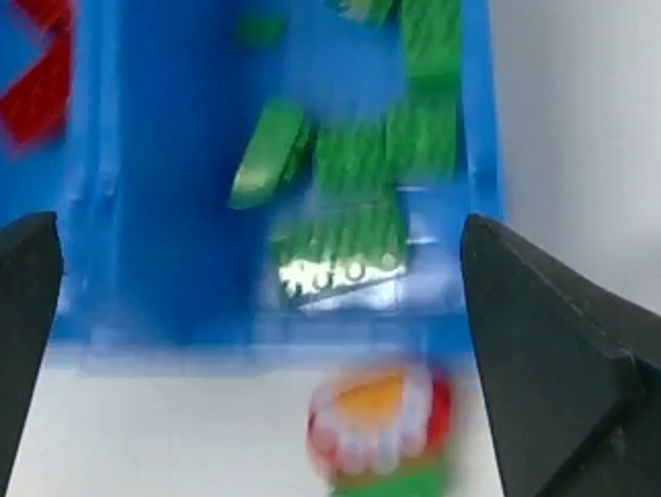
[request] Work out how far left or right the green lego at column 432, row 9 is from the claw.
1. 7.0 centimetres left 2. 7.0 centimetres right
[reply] 2
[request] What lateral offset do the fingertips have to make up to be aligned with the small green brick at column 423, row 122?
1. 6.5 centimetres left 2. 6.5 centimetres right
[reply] 2
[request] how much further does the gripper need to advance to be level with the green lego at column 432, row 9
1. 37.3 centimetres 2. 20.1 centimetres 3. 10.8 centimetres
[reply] 2
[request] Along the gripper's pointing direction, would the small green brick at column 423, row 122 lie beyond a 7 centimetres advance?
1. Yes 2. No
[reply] 1
